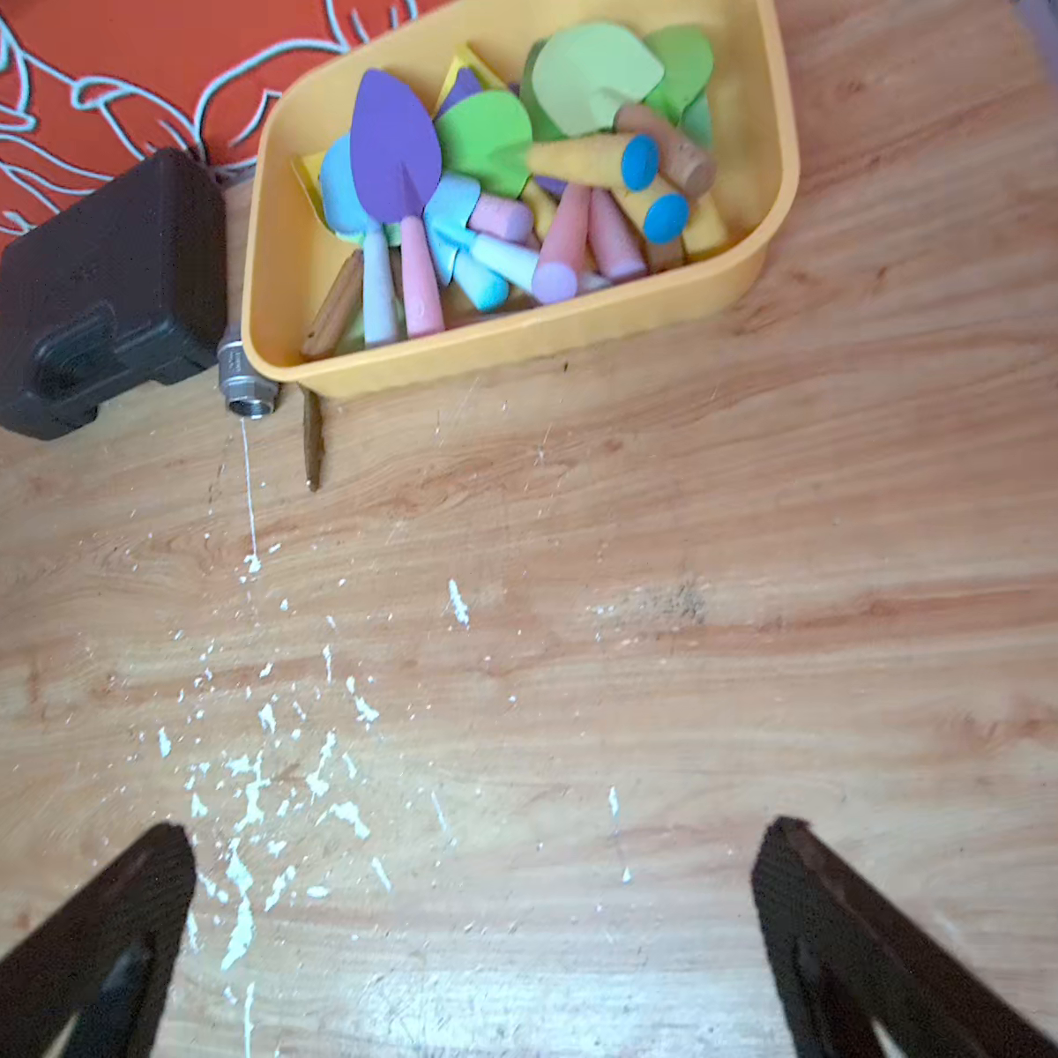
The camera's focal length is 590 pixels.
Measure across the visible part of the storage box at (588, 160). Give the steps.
Actual size ~ 36.4 cm
Edge pixels: (249, 231), (794, 117)
Size in pixels = sqrt((794 - 249)**2 + (231 - 117)**2) = 557 px
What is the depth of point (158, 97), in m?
0.549
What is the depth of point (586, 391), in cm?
38.2
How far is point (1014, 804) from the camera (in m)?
0.257
